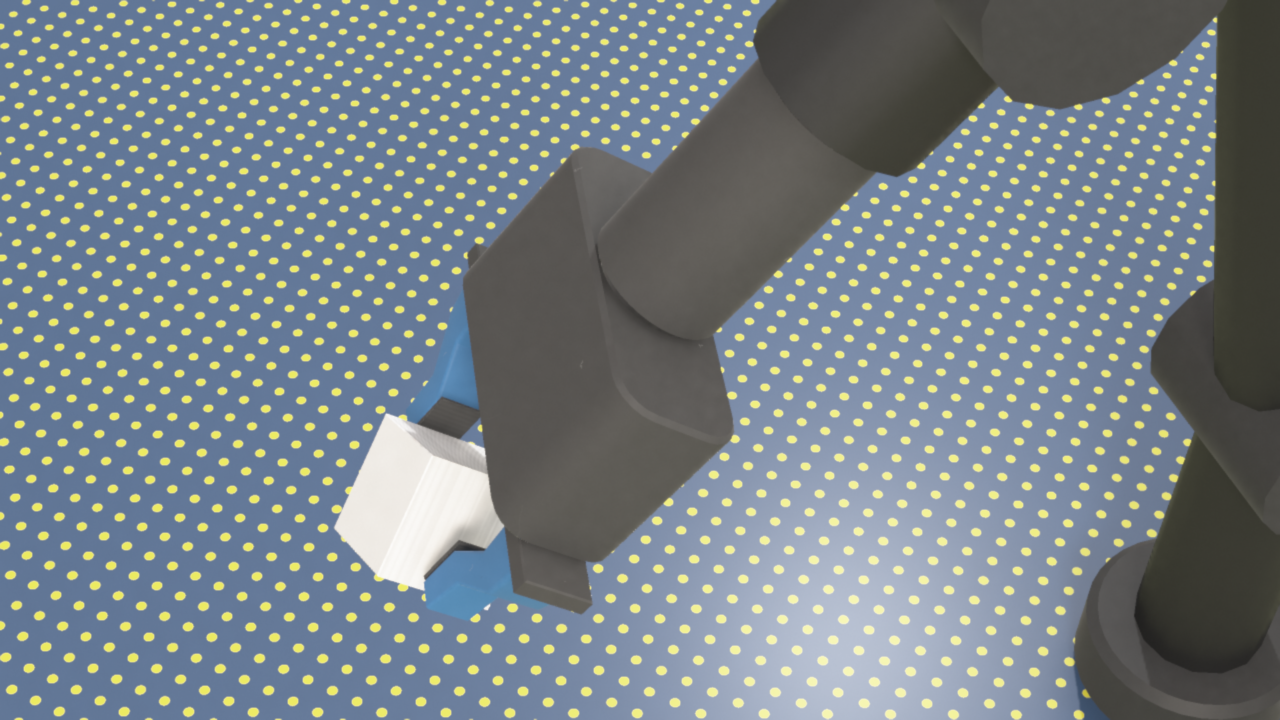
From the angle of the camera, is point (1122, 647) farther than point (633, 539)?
No

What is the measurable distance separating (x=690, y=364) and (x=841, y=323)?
0.483 meters

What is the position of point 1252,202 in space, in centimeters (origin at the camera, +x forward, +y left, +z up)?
(66.1, -18.7, 4.8)

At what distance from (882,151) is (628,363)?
0.084m

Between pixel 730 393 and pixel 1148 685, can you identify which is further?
pixel 730 393

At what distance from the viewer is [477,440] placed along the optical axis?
3.204 ft

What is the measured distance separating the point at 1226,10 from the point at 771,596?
389mm

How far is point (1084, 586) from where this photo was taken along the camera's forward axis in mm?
934

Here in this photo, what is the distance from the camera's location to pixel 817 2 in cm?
50.3

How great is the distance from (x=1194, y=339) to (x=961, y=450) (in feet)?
0.735

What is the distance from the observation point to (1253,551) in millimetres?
804

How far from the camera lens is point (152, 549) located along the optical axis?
0.930 m

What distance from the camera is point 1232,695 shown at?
858 mm

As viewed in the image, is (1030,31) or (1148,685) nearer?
(1030,31)

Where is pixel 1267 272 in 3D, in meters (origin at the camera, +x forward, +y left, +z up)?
(0.682, -0.198, 0.028)

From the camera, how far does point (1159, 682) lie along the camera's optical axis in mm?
861

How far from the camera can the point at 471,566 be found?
58.3 centimetres

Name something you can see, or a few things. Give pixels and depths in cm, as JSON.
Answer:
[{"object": "cube", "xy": [417, 501], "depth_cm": 60.0}]
